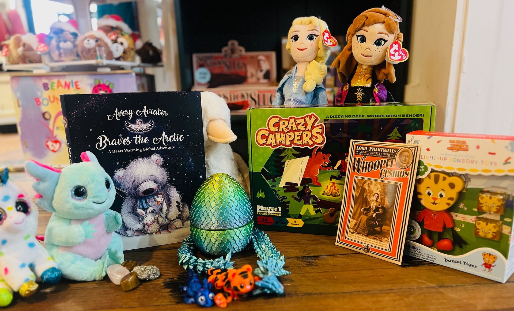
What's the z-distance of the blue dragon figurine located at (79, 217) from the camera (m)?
Roughly 0.425 m.
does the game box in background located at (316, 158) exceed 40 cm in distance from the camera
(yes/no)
Yes.
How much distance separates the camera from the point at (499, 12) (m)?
Roughly 0.603 m.
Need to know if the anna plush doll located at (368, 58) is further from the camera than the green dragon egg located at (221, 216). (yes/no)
Yes.
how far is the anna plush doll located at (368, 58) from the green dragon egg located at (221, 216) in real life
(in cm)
Roughly 32.6 cm.
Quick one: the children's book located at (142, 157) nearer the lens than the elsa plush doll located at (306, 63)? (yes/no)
Yes.
